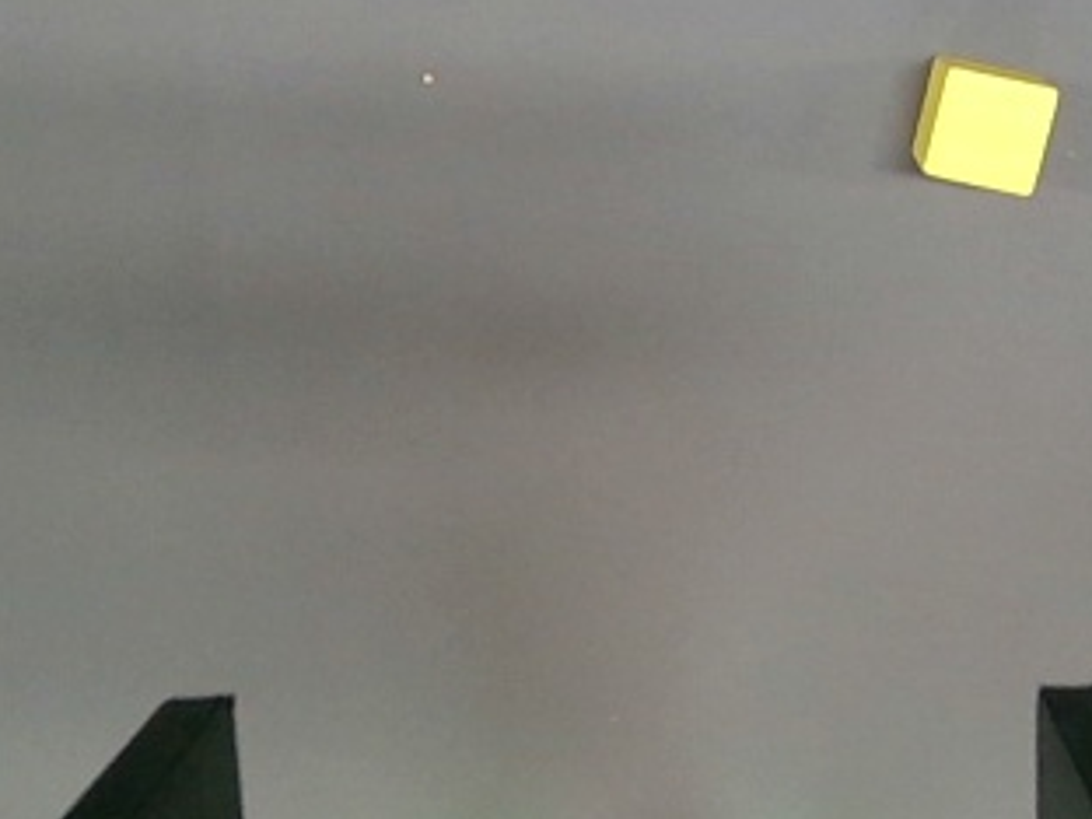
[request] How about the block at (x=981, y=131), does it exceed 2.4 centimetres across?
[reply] Yes
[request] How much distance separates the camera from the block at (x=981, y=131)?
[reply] 59.1 centimetres
